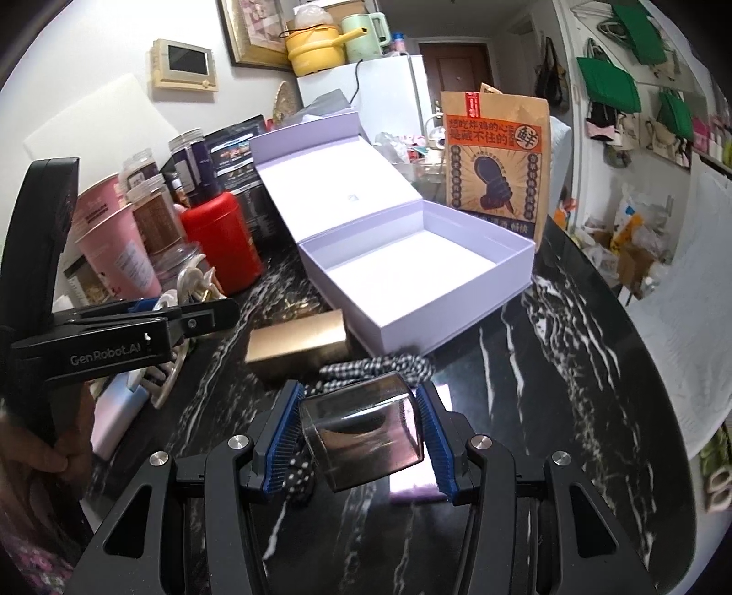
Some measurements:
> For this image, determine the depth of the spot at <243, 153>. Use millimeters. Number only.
434
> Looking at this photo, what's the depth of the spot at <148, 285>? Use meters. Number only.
0.27
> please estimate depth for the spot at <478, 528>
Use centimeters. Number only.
4
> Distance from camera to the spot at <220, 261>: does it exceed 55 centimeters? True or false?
false
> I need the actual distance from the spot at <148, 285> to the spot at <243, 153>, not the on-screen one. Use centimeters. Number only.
32
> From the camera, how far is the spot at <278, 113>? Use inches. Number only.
24
